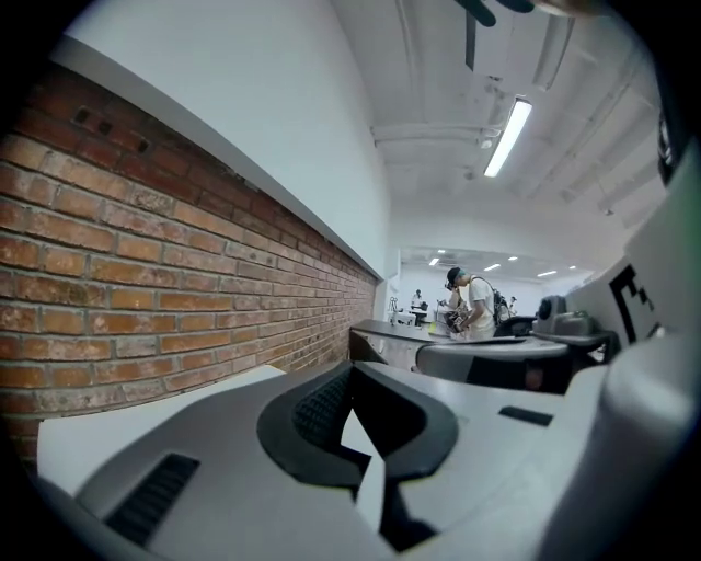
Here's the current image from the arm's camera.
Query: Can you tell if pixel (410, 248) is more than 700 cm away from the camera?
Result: No.
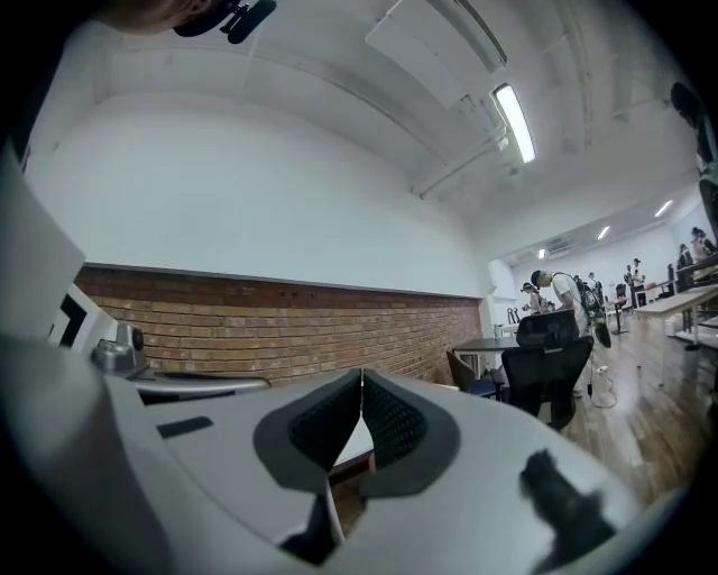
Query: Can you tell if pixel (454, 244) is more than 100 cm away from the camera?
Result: Yes.
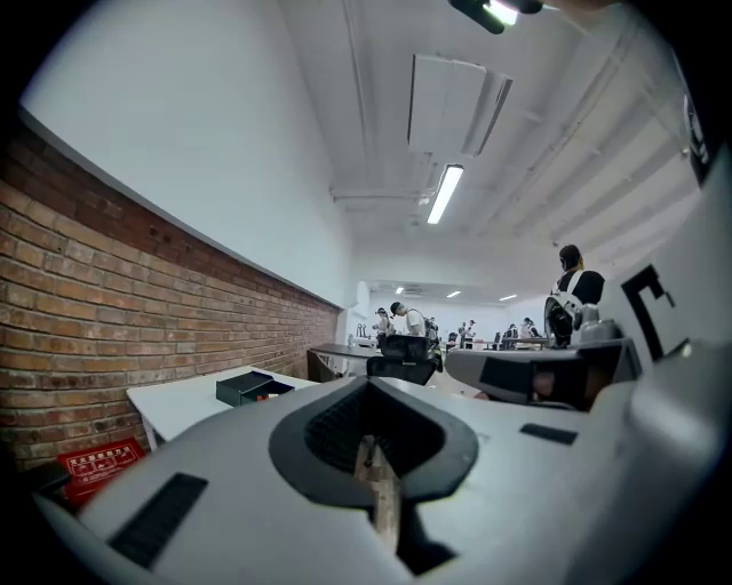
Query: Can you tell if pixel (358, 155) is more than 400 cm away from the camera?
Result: No.
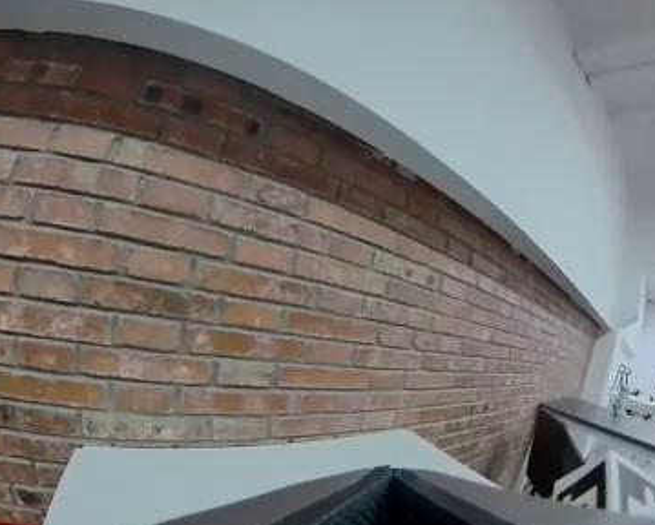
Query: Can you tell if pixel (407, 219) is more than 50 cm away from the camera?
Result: Yes.
